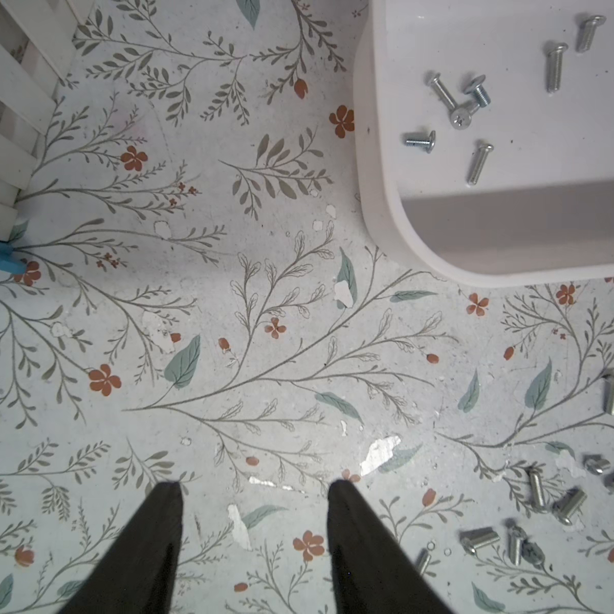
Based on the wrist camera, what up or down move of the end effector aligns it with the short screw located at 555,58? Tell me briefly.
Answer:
I'd say 0.118 m up.
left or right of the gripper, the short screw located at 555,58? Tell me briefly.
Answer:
Confirmed: right.
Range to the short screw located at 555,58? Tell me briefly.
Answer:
That's 0.201 m.
